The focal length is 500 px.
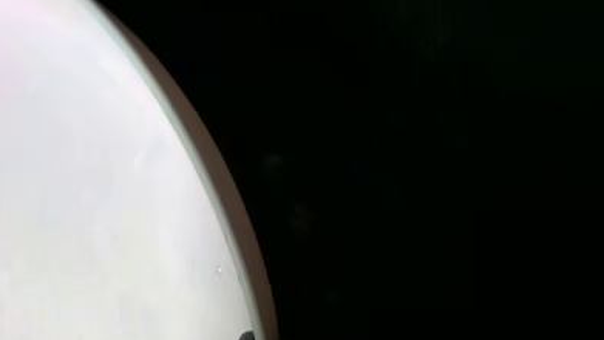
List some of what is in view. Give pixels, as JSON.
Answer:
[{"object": "dirty plate", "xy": [40, 254]}]

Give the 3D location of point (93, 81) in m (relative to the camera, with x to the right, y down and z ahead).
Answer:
(-0.048, -0.020, 0.113)

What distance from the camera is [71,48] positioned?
0.114 m

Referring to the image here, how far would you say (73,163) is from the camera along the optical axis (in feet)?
0.375

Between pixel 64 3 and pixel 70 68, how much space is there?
0.015 meters

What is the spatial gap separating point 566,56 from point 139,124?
0.090m

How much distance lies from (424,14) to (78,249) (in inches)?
3.82

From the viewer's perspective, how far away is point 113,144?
0.111 metres

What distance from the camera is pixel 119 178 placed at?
11.1 cm

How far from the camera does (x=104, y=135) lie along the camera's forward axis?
0.367 feet

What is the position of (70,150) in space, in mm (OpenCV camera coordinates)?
(-55, -5, 115)

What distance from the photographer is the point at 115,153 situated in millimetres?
111

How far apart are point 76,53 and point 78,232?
42 millimetres

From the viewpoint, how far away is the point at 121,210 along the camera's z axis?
0.111m

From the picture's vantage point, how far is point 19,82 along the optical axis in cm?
11.9
